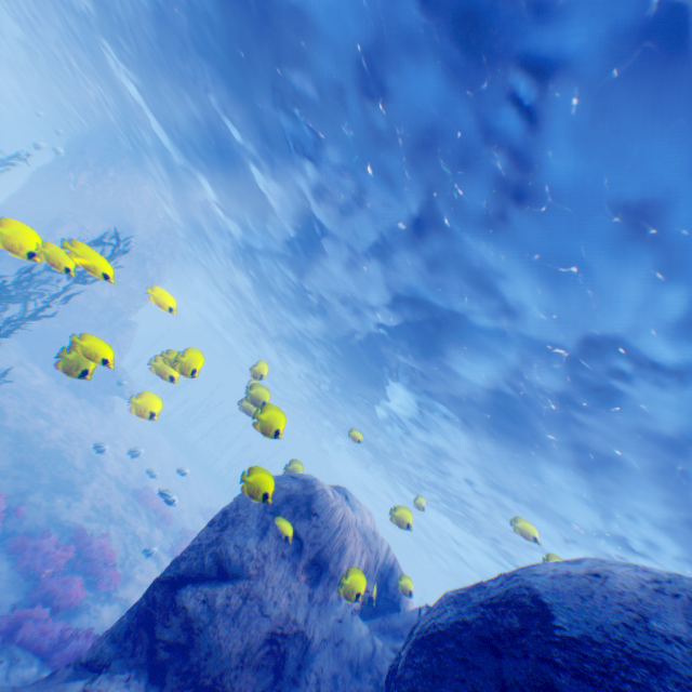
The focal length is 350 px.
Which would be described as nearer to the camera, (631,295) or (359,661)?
(359,661)

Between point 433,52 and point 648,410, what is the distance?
8952 millimetres

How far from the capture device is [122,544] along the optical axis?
1362 cm

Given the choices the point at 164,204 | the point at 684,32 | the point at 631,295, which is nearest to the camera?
the point at 684,32

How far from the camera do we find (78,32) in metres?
16.0

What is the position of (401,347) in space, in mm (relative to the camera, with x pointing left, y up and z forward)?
(-2317, -67, 14398)

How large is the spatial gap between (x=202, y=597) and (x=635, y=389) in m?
9.66

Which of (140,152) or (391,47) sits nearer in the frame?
(391,47)

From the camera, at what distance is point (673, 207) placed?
5359 millimetres

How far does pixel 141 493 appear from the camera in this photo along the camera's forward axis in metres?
17.9

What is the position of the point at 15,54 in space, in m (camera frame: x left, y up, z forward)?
(24.79, 21.87, 25.97)

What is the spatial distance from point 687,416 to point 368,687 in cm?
835

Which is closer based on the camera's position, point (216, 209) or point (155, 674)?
point (155, 674)

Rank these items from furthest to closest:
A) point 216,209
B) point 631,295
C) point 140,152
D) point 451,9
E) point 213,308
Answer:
point 213,308 > point 140,152 > point 216,209 > point 631,295 > point 451,9

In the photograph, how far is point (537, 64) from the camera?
536 cm

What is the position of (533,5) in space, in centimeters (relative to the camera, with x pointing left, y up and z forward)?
(-269, 488, 496)

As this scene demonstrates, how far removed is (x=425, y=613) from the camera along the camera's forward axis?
5.18 metres

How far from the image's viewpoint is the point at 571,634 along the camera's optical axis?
3756 mm

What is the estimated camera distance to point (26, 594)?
934 centimetres

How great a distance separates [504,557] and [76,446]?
27233 millimetres

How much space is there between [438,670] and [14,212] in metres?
34.9

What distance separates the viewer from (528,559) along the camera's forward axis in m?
21.0

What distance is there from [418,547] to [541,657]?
55.3m
